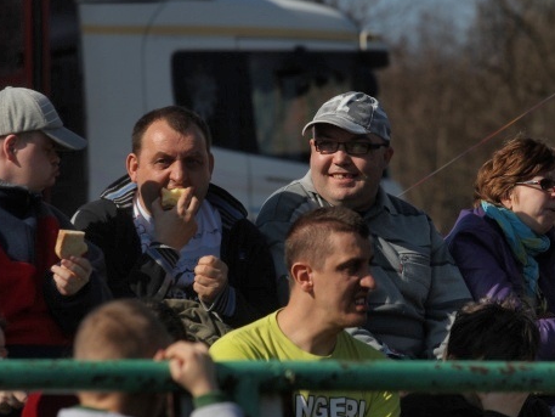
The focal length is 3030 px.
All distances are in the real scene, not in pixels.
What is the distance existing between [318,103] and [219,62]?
152cm

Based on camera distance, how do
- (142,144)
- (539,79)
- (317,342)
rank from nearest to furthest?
(317,342) < (142,144) < (539,79)

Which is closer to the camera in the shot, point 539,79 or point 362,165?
point 362,165

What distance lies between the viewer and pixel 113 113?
22891 millimetres

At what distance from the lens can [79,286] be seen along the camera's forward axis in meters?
9.59

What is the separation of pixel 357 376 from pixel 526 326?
324 centimetres

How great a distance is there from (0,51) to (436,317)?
390 cm

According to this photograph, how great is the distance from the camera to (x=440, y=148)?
5649 cm

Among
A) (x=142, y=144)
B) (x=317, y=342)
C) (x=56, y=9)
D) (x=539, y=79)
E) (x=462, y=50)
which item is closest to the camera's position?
(x=317, y=342)

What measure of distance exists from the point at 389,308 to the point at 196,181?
0.83 meters

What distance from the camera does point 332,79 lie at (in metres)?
25.9

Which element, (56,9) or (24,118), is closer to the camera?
(24,118)

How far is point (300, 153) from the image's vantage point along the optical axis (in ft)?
83.0

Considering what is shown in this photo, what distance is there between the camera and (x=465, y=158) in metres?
52.3

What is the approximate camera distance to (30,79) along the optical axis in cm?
1444

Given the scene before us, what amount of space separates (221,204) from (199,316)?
4.06ft

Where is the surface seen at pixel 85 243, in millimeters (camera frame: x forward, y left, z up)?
(9877, 626, -115)

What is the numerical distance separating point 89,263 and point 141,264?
75cm

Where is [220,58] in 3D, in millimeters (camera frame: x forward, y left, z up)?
(24356, 459, 1202)

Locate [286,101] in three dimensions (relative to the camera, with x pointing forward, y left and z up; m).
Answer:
(25.28, -0.07, 0.89)

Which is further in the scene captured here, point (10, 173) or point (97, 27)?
point (97, 27)

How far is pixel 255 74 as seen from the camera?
977 inches

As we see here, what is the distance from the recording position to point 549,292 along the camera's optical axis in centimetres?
1205
